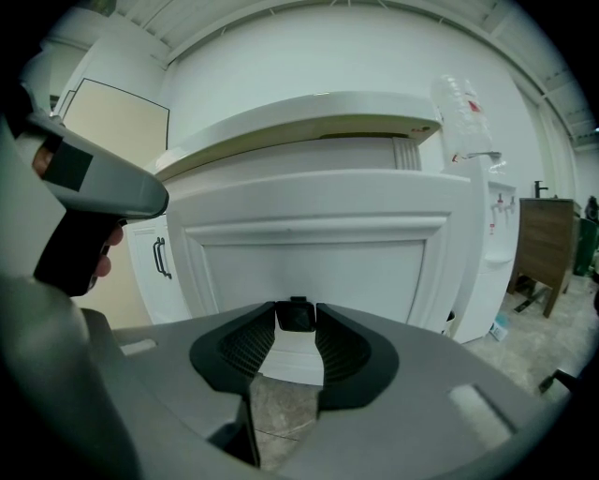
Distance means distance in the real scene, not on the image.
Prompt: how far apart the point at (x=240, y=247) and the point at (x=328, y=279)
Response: 0.085 meters.

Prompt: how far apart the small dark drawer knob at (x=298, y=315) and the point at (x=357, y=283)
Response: 0.057 meters.

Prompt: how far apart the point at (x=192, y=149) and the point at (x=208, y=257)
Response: 0.230 meters.

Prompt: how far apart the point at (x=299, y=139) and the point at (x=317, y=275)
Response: 0.220 meters.

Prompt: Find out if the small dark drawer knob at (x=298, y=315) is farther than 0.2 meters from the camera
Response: No.

